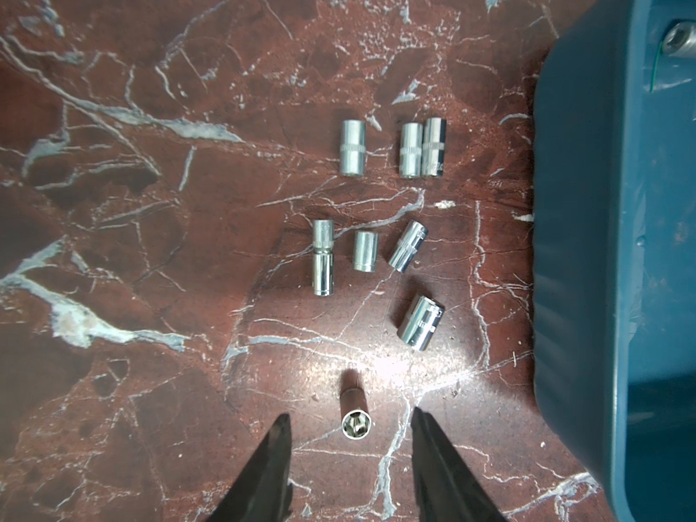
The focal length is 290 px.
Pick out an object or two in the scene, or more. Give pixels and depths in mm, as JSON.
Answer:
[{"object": "upright socket", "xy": [357, 422], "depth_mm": 153}, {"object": "storage box", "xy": [578, 271], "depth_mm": 122}, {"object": "worktop", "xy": [118, 271], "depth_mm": 152}]

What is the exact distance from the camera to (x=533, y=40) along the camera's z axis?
15.1 centimetres

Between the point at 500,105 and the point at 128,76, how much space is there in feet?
0.609

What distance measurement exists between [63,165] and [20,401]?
118mm

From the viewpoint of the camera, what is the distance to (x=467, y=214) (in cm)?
16.2

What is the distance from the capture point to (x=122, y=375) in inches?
6.26

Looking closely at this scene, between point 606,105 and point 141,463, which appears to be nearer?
point 606,105

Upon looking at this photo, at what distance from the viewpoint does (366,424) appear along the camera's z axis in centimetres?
15.4

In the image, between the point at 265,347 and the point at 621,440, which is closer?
the point at 621,440

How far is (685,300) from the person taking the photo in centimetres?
17.7

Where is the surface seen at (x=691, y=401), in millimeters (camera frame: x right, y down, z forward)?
(221, 84, 183)

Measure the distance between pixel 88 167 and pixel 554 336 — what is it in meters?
0.243

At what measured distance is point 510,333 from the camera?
0.174 m

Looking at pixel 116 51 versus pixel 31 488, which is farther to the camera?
pixel 31 488

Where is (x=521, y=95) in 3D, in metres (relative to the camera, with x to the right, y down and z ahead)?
(0.093, -0.083, 0.155)

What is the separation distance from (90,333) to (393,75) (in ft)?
0.657

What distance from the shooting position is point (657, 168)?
0.163m

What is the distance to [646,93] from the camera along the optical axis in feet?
0.514
